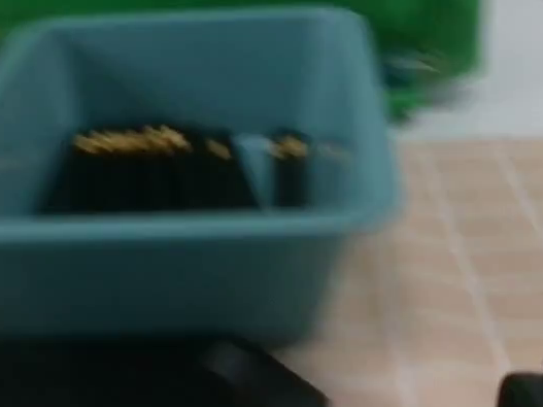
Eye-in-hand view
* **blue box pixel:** (x=140, y=275)
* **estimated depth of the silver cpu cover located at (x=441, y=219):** not found
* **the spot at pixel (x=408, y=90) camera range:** 70 cm
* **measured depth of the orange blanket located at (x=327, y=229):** not in frame
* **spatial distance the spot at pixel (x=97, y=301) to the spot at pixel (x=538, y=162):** 35 cm
